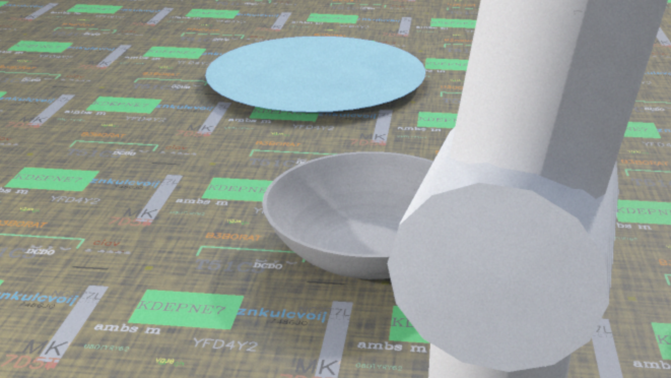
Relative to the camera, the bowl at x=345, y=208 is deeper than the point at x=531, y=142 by 43.2 cm.
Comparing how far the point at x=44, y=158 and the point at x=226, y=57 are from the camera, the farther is the point at x=226, y=57.
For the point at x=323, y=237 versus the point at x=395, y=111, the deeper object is the point at x=395, y=111.
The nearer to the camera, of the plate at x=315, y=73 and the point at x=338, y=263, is the point at x=338, y=263.
